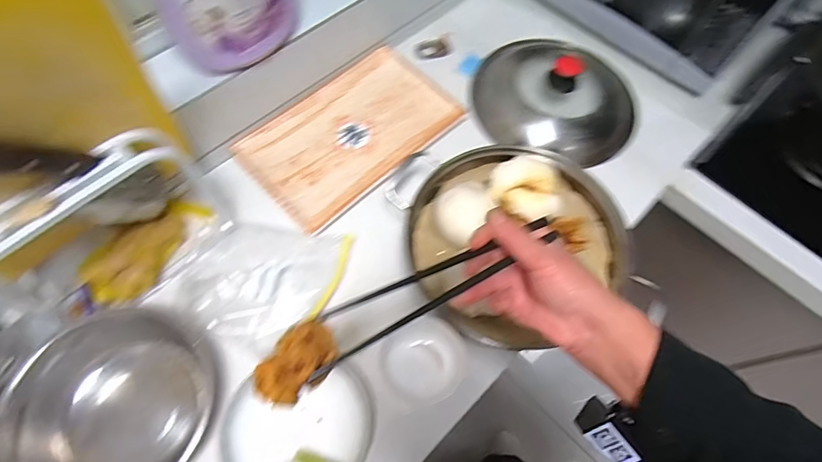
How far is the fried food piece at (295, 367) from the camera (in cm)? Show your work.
Edges: (326, 326), (263, 399)
Physical span: about 6.6 cm
Span in the image = sqrt((326 - 263)^2 + (399 - 326)^2) = 96 px
Focal length: about 440 px
Distance from the camera = focal length * physical span / span in the image = 440 * 6.6 / 96 = 30.2 cm
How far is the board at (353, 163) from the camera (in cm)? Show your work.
Edges: (269, 196), (423, 74)
Physical span: about 33.8 cm
Span in the image = sqrt((423 - 269)^2 + (196 - 74)^2) = 196 px
Distance from the camera = focal length * physical span / span in the image = 440 * 33.8 / 196 = 75.9 cm
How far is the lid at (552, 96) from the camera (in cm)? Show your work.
Edges: (470, 102), (633, 102)
Physical span: about 30.0 cm
Span in the image = 633 - 470 = 163 px
Distance from the camera = focal length * physical span / span in the image = 440 * 30.0 / 163 = 81.0 cm
